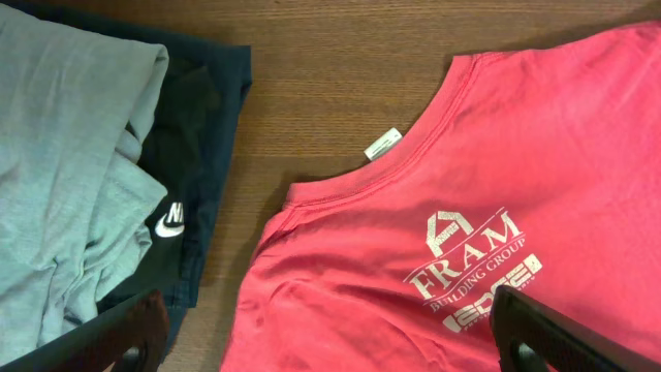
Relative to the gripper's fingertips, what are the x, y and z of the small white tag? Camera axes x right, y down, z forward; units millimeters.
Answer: (50, -73, 189)
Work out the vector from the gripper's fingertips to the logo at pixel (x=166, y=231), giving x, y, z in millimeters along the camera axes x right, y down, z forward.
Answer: (-115, -2, 140)
